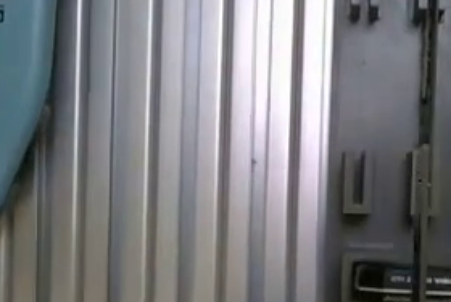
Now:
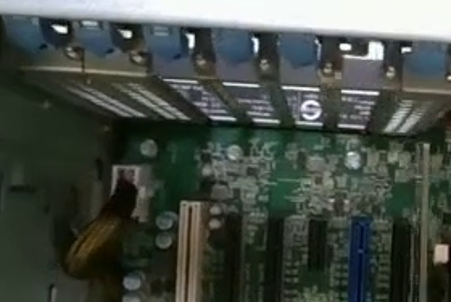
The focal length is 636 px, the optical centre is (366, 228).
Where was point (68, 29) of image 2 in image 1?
out of view
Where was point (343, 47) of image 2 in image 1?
out of view
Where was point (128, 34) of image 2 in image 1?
out of view
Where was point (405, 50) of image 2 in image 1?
out of view
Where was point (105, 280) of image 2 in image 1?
out of view
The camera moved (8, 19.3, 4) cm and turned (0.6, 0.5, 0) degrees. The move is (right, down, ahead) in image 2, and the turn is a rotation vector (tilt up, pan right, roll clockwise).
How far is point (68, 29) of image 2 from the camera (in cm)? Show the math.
Same point in image 1: out of view, so can't triangulate
Depth ~ 19.8 cm
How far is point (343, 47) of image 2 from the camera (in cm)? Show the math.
Same point in image 1: out of view, so can't triangulate
Depth ~ 19.9 cm
